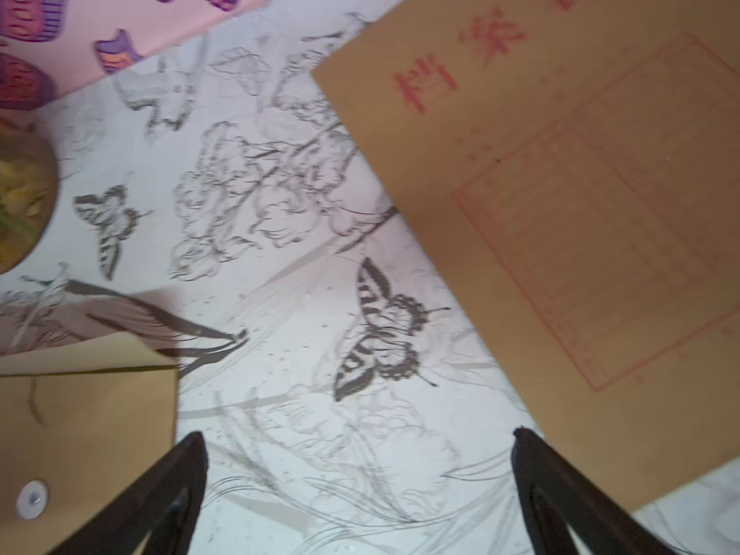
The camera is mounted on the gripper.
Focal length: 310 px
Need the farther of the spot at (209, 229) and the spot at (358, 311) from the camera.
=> spot at (209, 229)
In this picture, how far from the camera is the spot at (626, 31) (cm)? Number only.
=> 21
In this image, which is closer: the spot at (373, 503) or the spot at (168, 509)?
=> spot at (168, 509)
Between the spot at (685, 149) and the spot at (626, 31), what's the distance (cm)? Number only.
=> 8
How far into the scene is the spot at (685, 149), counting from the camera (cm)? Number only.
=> 19
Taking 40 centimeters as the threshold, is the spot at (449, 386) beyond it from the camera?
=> No.
